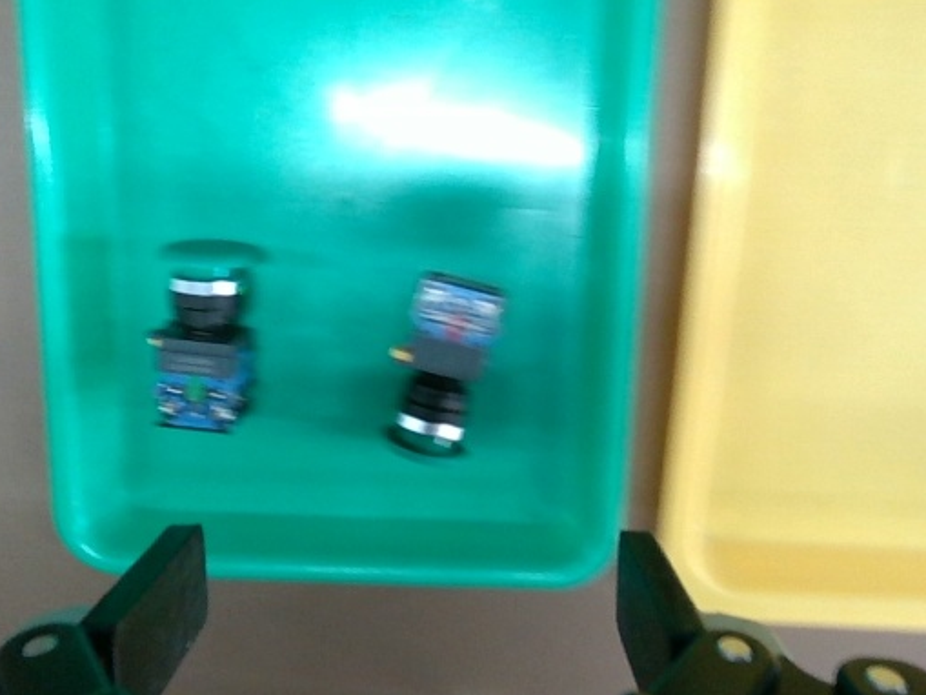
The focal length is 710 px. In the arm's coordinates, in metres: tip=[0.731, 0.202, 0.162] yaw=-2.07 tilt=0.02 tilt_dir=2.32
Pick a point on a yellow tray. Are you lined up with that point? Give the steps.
Yellow tray: pixel (854, 463)
Spot straight below the gripper: (438, 390)
Gap right in the picture ≈ 0.196 m
Gap up in the picture ≈ -0.047 m
Picture right, in the arm's axes = (cos(yaw), sin(yaw)) = (cos(-2.07), sin(-2.07)) = (-0.479, -0.878)
Picture up, in the arm's axes = (-sin(yaw), cos(yaw)) = (0.878, -0.479)
Move = gap right × picture right + gap up × picture up = 0.196 × (-0.479, -0.878) + (-0.047) × (0.878, -0.479) = (-0.135, -0.150) m
Target = tip + move = (0.731, 0.202) + (-0.135, -0.150) = (0.596, 0.052) m
Length of the move = √((-0.135)² + (-0.150)²) = 0.202 m
Lined up (within 0.02 m)? 0.202 ≥ 0.02, so no
